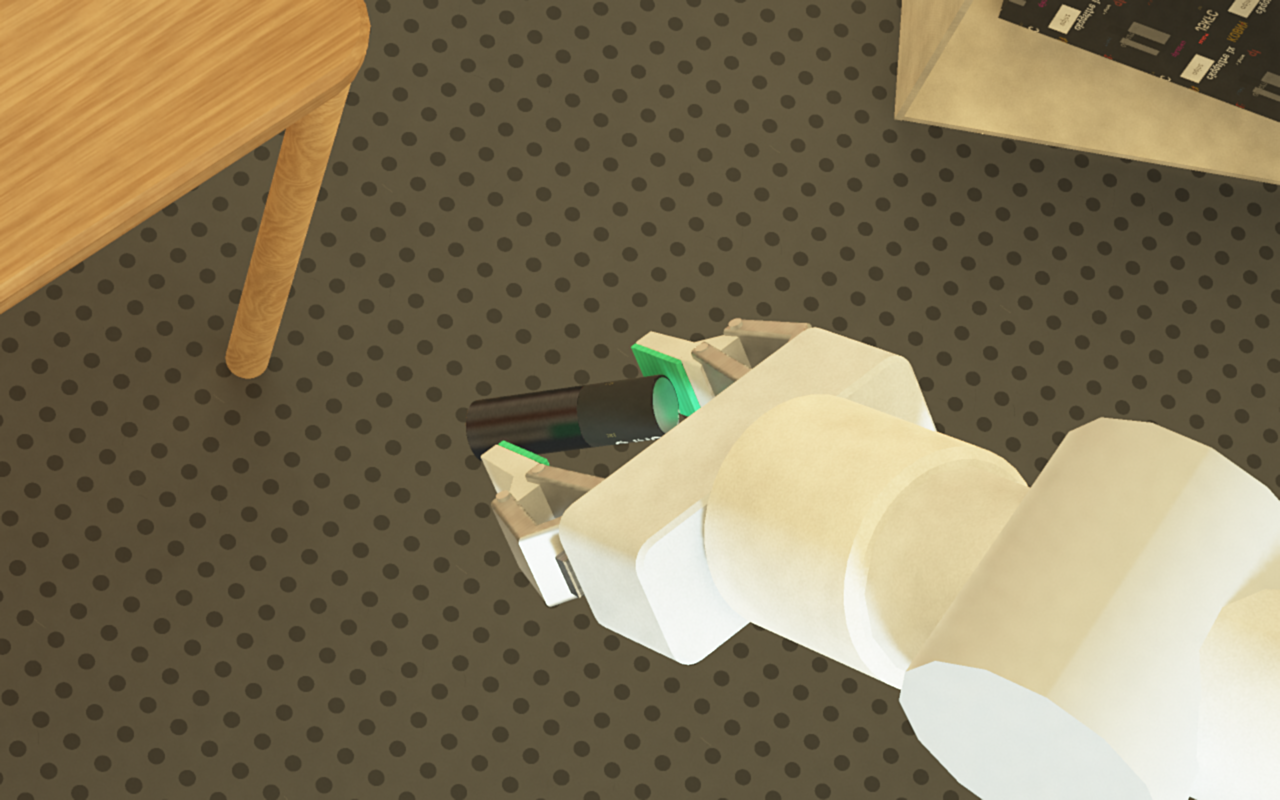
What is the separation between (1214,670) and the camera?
1.041m

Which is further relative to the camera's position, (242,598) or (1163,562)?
(242,598)

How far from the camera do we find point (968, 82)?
2703 millimetres

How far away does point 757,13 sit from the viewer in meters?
2.696

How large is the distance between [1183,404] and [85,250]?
0.903m

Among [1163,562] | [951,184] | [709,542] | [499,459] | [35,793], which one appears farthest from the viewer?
[951,184]

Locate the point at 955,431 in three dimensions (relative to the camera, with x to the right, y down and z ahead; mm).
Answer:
(212, 21, 2606)

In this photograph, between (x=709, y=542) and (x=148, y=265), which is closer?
(x=709, y=542)

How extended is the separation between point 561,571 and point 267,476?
4.284 ft

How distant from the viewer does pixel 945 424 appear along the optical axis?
2.607 meters

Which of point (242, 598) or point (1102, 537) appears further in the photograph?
point (242, 598)

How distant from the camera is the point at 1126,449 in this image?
1.066 metres

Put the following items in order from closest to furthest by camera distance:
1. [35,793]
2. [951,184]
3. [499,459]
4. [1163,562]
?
[1163,562], [499,459], [35,793], [951,184]

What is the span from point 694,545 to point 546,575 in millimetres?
65

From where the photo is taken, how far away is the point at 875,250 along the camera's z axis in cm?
264.5

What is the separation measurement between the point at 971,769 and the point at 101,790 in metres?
1.386

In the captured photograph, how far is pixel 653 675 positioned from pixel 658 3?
1.603 feet

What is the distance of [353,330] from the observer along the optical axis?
8.353 feet

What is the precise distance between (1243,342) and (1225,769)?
1.657m

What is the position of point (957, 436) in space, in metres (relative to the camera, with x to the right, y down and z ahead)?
(0.213, 0.025, 2.605)

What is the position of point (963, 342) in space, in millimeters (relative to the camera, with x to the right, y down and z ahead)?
(220, -39, 2633)

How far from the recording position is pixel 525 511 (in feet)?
4.012

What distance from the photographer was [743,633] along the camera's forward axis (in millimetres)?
2521
